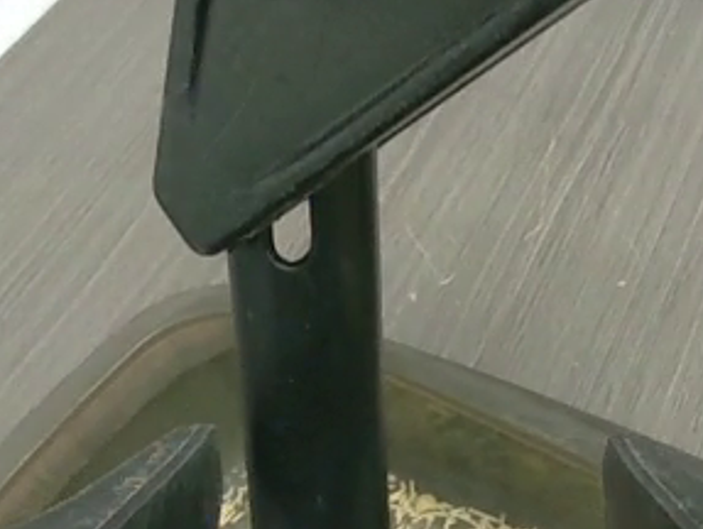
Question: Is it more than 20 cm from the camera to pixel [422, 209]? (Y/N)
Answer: Y

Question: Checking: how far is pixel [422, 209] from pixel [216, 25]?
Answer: Around 36.6 cm, point to point.

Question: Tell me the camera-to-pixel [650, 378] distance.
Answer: 38.8 cm.

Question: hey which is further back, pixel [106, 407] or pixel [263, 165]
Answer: That would be pixel [106, 407].

